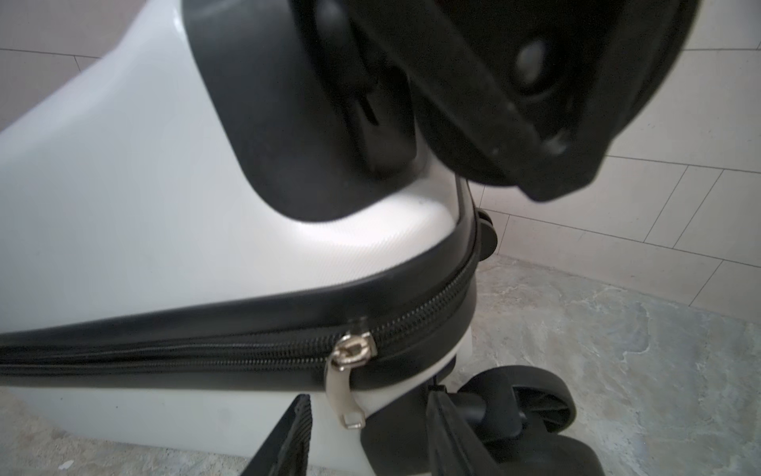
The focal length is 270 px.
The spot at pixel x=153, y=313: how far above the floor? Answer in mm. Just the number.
186

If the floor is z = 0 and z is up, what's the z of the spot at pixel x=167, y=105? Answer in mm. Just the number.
261

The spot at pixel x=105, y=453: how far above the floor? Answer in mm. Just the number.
0

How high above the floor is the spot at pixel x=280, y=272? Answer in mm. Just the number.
213

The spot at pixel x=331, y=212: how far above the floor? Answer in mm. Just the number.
234

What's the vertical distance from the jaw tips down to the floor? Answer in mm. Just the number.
175

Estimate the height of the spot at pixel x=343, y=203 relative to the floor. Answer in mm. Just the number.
236

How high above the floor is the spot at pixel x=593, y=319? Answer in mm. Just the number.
0

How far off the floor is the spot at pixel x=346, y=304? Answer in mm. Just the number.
205

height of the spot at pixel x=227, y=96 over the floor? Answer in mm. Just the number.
264

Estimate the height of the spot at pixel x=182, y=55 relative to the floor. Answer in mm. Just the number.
273

